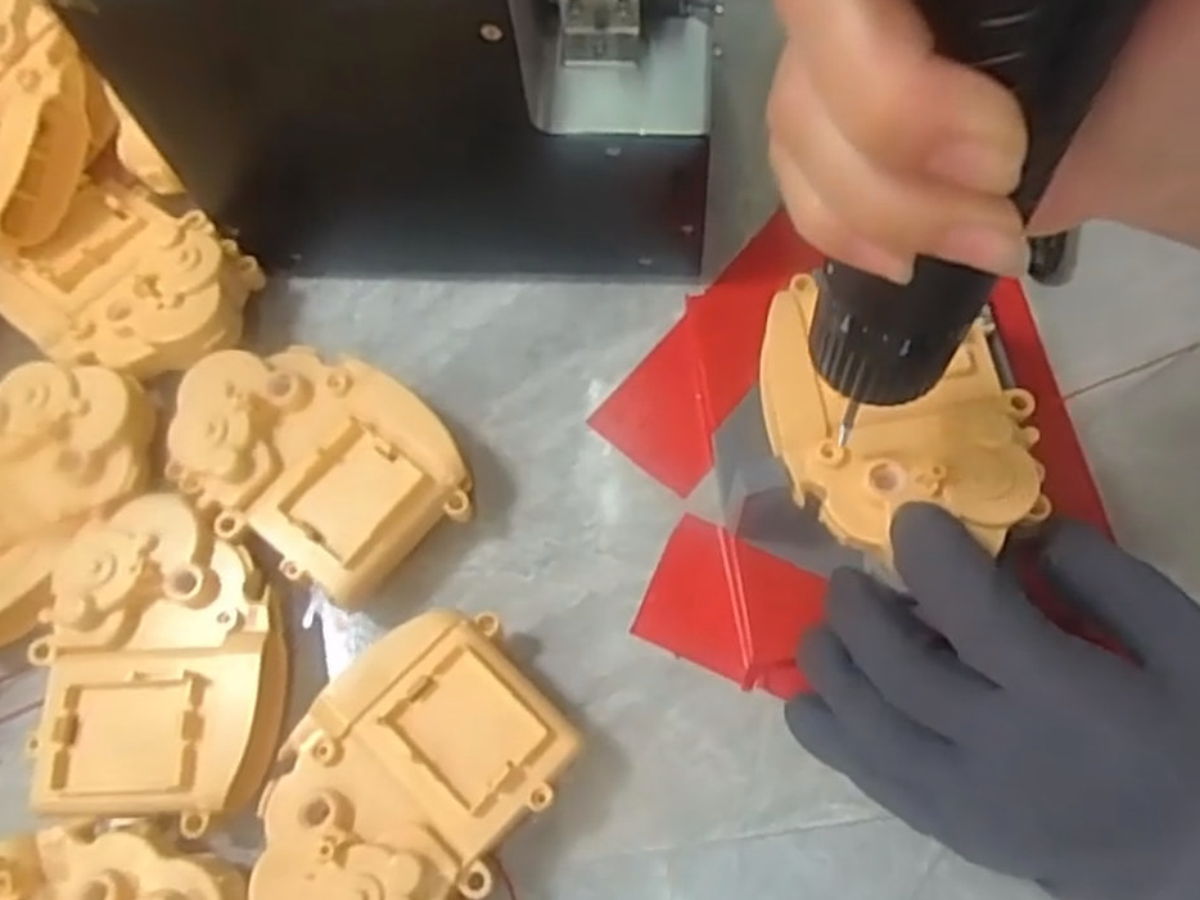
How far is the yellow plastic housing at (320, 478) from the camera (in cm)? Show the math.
Edge pixels: (188, 371), (427, 535)
True span ≈ 10.1 cm
Apparent span = √((427 − 188)² + (535 − 371)²) = 290 px
Focal length ≈ 920 px
Distance from the camera = focal length × true span / apparent span = 920 × 10.1 / 290 = 32.0 cm
